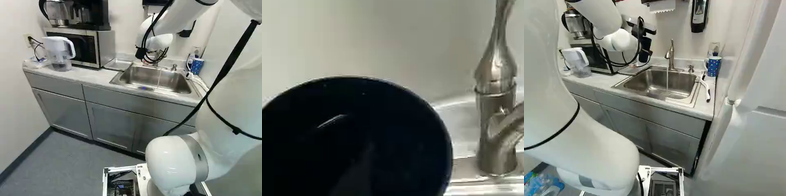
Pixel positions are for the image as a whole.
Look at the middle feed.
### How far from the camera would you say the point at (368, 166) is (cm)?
14.7 cm

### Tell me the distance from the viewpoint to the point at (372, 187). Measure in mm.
151 mm

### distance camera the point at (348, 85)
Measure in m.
0.125 m

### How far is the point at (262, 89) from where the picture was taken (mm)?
510 mm

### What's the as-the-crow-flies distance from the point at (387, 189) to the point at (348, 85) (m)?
0.071 m

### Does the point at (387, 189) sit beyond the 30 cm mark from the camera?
no

